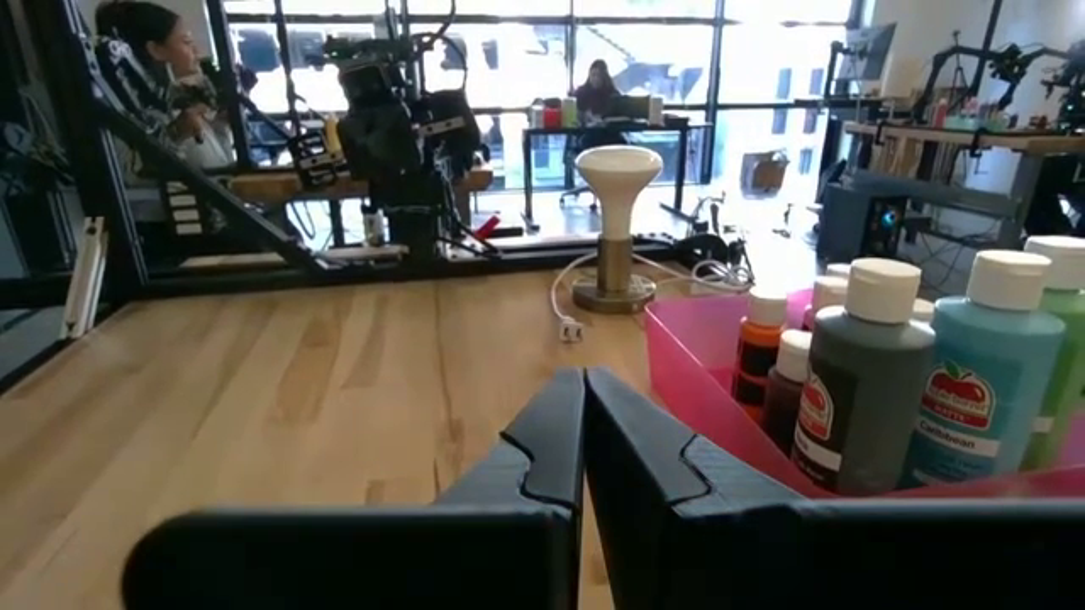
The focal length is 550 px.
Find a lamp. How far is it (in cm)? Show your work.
Position in the image: (619, 168)
Opposite edges: (615, 313), (620, 147)
Size in pixels = sqrt((620 - 615)**2 + (313 - 147)**2) = 166 px
Real size ~ 18.2 cm
Distance from the camera = focal length * real size / size in pixels = 550 * 18.2 / 166 = 60.3 cm
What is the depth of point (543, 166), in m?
4.61
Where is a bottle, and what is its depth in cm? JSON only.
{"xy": [872, 348], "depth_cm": 23.5}
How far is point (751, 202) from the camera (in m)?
4.55
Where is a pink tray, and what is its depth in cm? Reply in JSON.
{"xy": [690, 327], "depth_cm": 47.6}
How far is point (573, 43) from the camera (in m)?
4.17
